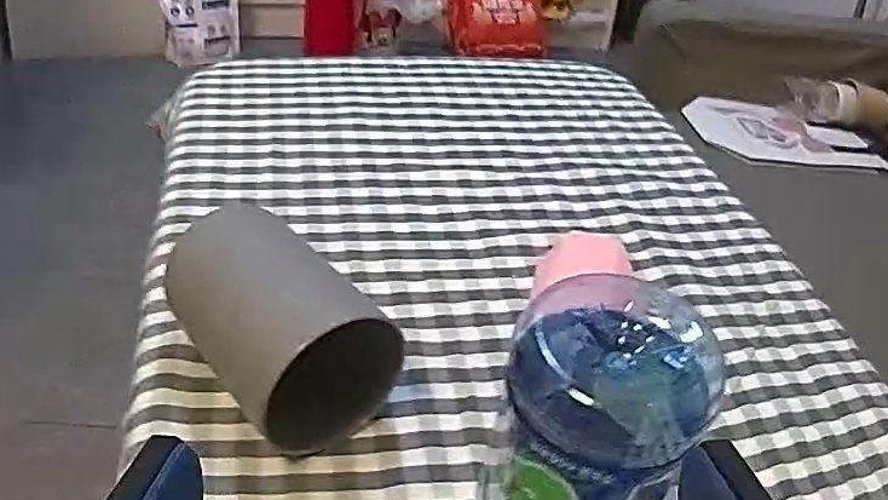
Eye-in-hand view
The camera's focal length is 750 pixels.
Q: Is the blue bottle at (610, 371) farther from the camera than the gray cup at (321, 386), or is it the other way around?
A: the gray cup
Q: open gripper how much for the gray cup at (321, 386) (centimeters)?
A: roughly 6.6cm
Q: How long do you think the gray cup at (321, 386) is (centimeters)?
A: roughly 11.6cm
